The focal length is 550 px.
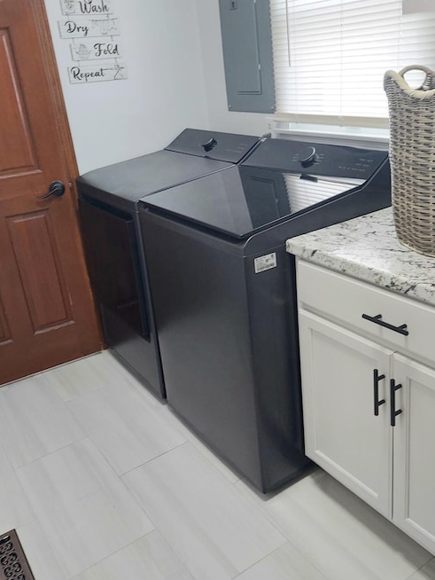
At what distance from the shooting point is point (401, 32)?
181 centimetres

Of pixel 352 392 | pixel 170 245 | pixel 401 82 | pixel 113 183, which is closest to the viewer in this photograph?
pixel 401 82

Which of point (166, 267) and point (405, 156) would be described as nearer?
point (405, 156)

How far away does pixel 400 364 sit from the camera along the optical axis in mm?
1361

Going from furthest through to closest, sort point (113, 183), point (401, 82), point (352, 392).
1. point (113, 183)
2. point (352, 392)
3. point (401, 82)

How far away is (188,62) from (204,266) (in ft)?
4.86

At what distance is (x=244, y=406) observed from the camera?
1784mm

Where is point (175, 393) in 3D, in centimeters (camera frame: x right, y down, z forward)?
(-17, 42, 227)

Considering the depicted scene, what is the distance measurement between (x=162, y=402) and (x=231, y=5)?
1.82 meters

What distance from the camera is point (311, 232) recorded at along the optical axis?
1.63 metres

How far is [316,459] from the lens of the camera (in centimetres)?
182

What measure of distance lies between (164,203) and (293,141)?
23.9 inches

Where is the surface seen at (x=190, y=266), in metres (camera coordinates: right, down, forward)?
(-0.09, -0.08, 1.85)

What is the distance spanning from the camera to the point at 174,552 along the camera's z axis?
5.68 feet

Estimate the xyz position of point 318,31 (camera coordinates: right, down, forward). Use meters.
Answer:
(0.40, -1.02, 2.13)

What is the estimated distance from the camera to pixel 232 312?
5.55 feet

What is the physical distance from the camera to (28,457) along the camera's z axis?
2.22 meters

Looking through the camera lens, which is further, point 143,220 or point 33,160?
point 33,160

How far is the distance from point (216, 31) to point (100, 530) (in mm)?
2216

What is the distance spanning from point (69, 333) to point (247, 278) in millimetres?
1523

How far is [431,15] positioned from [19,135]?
1737mm

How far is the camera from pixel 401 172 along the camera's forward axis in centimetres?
135

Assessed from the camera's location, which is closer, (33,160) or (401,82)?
(401,82)
